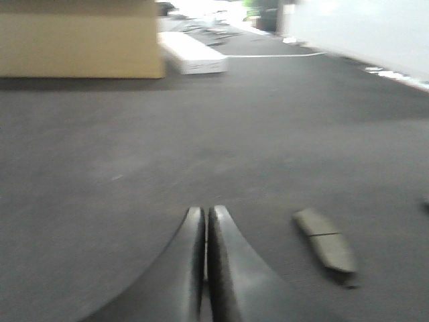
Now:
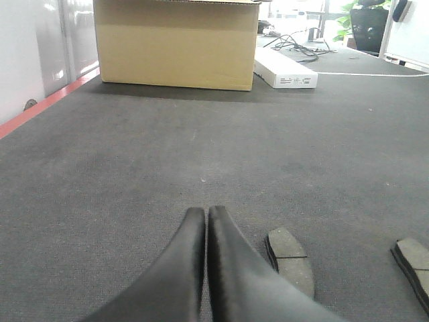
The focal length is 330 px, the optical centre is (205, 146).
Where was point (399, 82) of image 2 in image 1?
[297, 62]
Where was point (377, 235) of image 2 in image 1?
[280, 208]
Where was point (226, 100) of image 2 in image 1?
[138, 89]
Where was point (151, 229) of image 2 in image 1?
[65, 236]
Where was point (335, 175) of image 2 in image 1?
[244, 156]
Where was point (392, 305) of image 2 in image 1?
[295, 269]
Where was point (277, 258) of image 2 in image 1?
hidden
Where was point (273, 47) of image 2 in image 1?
[182, 31]
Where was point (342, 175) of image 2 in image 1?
[250, 156]
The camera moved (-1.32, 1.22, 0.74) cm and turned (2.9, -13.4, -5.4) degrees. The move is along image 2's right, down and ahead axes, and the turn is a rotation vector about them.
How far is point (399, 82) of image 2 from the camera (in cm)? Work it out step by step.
Match in image 1: (297, 62)
Lens distortion: small
With the camera's turn undone = (297, 62) rotated by (-2.9, 13.4, 5.4) degrees = (394, 86)
Parallax in x = 394 − 399 = -5 px, too small to triangulate
Depth by eye ≈ 118.2 cm
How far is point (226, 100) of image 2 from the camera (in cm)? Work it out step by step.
Match in image 1: (138, 89)
Lens distortion: small
With the camera's turn undone = (138, 89) rotated by (-2.9, 13.4, 5.4) degrees = (221, 105)
Parallax in x = 221 − 226 = -5 px, too small to triangulate
Depth by eye ≈ 89.2 cm
